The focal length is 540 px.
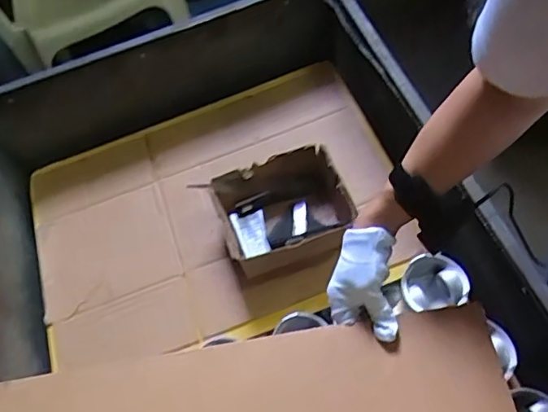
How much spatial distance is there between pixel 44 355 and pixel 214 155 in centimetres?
45.4

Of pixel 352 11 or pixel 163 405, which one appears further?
pixel 352 11

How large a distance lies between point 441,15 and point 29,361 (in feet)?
5.488

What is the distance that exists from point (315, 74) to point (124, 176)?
0.427 meters

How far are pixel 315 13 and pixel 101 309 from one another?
0.709 meters

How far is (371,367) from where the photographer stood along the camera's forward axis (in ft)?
1.934

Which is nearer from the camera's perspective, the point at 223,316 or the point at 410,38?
the point at 223,316

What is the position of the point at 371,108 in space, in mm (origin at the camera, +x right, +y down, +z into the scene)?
(195, -193, 1071)

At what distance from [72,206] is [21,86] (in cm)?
23.2

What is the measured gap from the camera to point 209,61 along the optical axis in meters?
1.058

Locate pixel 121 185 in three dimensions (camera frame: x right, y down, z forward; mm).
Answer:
(-290, -39, 1022)

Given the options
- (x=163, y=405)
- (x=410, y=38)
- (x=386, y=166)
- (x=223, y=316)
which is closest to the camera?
(x=163, y=405)

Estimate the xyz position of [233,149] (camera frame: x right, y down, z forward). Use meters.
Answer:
(-0.077, -0.108, 1.032)

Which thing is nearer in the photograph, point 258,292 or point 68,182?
point 258,292

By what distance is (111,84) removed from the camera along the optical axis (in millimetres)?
1017

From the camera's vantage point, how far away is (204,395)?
58.8 centimetres

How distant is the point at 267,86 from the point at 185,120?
179 mm

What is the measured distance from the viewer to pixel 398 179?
0.577 metres

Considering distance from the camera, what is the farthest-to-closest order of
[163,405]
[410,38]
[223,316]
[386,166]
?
[410,38] → [386,166] → [223,316] → [163,405]

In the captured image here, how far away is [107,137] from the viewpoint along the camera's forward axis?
1.106 meters

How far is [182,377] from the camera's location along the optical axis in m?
0.592

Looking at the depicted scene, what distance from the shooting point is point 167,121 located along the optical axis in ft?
3.594

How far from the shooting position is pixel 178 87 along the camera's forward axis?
1064mm
